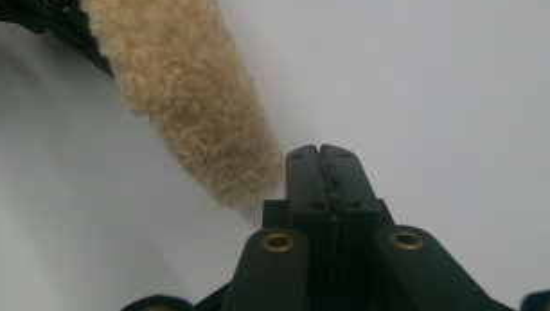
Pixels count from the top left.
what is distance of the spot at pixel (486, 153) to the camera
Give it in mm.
roughly 226 mm

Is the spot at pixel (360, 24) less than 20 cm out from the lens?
no

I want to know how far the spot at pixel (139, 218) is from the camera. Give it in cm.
roughly 18.4 cm

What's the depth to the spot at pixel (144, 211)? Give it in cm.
roughly 18.6 cm

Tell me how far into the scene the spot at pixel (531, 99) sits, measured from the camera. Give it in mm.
roughly 252 mm

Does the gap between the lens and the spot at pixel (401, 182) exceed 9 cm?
yes

